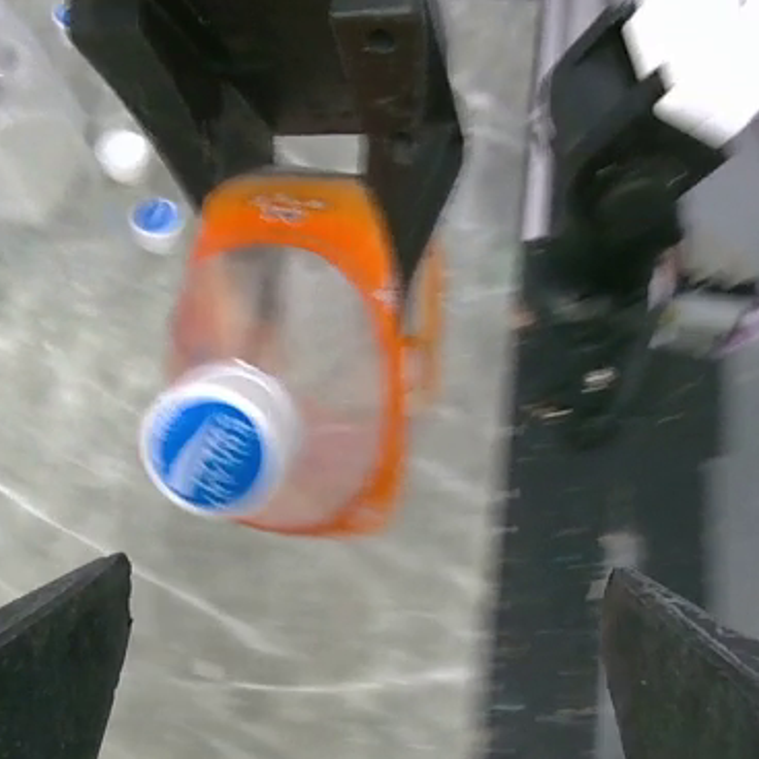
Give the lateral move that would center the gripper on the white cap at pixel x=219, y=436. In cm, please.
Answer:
left by 3.1 centimetres
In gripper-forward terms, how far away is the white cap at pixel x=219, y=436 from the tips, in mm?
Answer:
33 millimetres
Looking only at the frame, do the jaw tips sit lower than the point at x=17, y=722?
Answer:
no
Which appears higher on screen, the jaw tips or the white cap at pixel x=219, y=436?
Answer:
the white cap at pixel x=219, y=436
